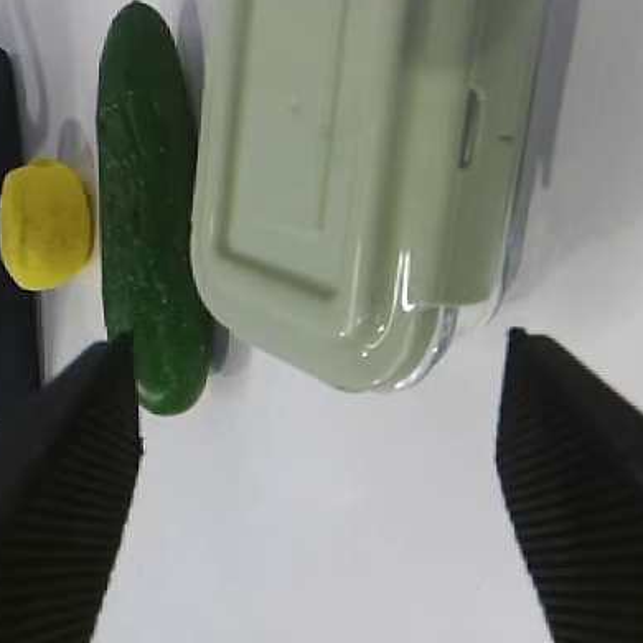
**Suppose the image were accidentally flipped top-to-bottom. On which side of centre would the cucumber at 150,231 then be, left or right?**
left

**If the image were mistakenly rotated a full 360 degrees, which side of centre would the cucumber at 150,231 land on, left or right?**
left

